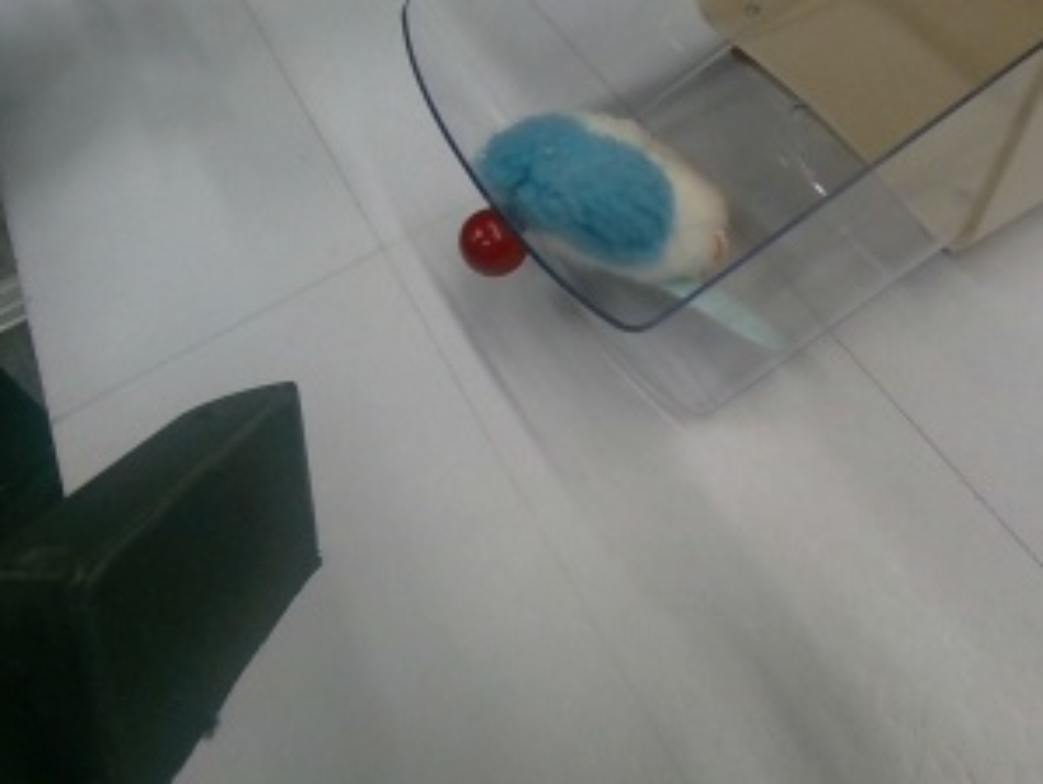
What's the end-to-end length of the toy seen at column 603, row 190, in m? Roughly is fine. about 0.06 metres
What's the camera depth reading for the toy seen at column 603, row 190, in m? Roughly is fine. about 0.17 metres
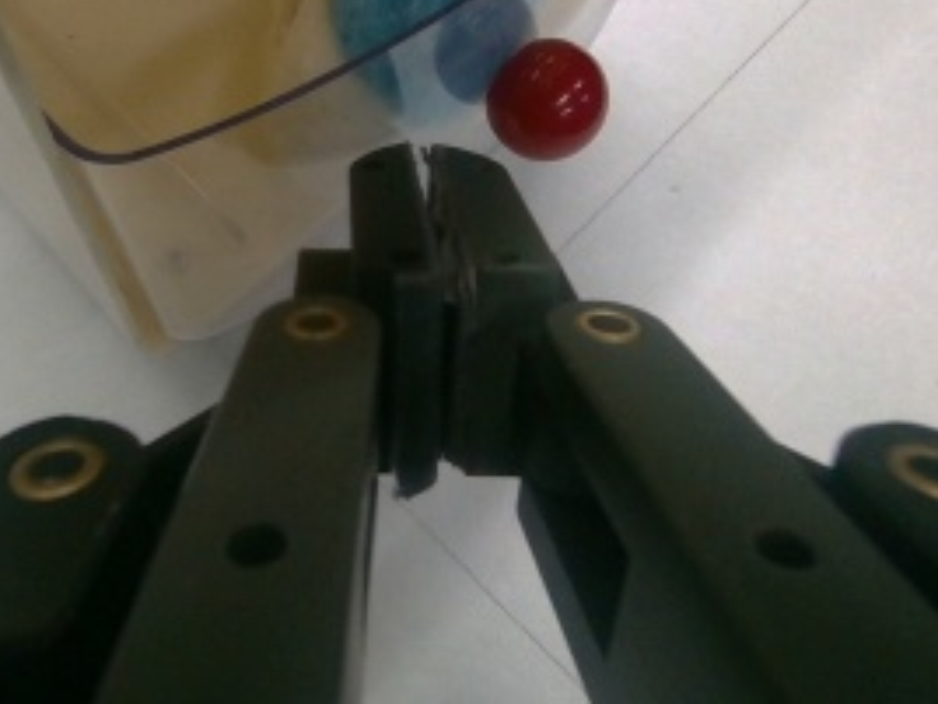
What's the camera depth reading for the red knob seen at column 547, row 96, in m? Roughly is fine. about 0.11 metres
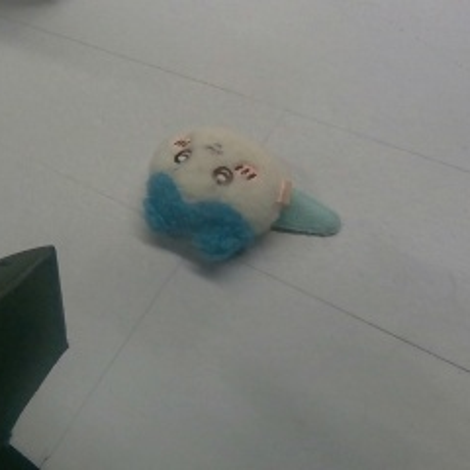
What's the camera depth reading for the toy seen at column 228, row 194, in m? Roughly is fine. about 0.17 metres
